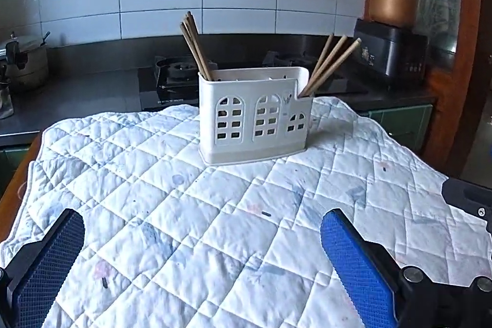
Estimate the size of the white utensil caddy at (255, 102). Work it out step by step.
True span ≈ 15.8 cm
Edges: (255, 68), (257, 160)
Apparent span = √((257 − 255)² + (160 − 68)²) = 92 px
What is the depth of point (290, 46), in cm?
126.4
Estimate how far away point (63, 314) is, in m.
0.233
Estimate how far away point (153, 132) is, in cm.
60.0
